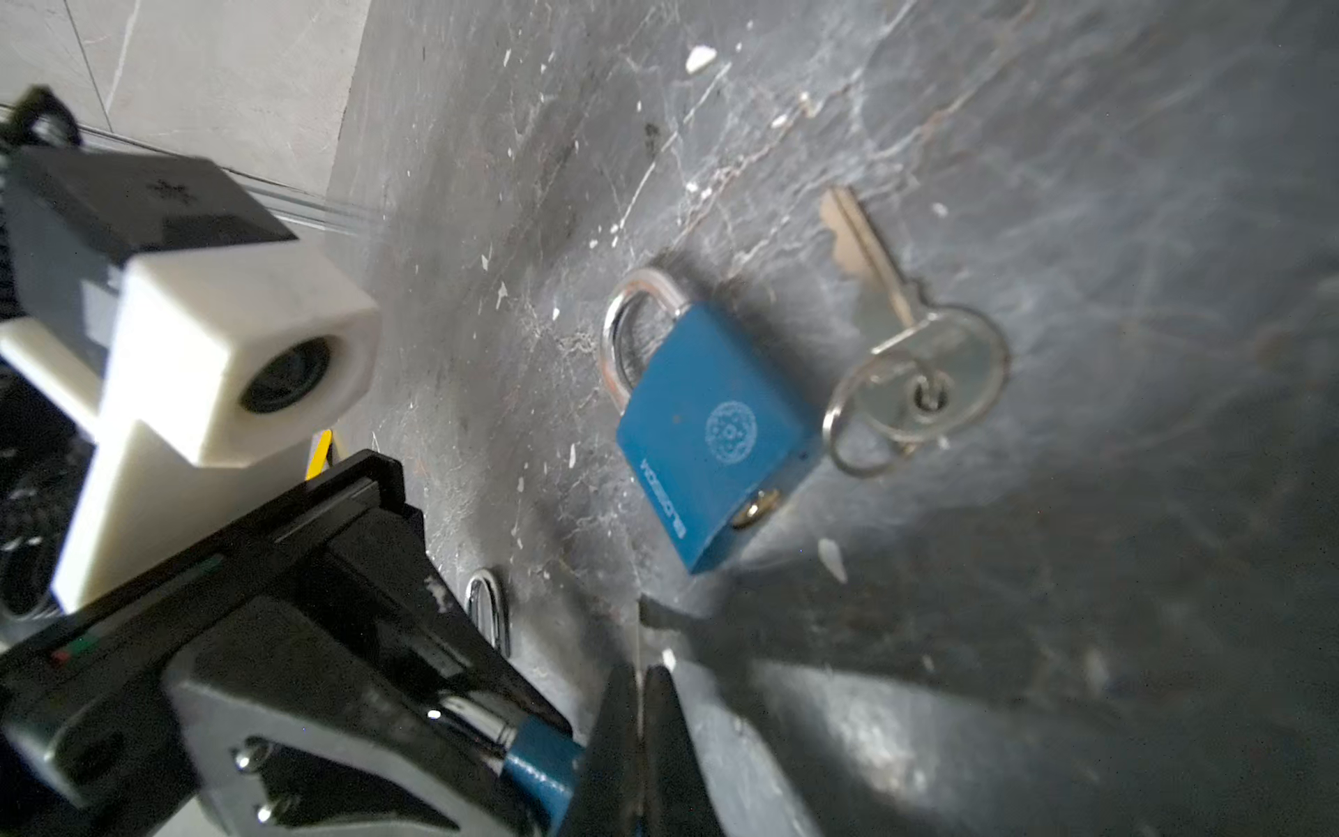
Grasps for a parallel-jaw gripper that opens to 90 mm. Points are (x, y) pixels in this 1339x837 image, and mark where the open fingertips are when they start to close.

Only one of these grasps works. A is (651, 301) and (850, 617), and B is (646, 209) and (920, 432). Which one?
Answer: A

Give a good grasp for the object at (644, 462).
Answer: [[655, 527], [819, 306]]

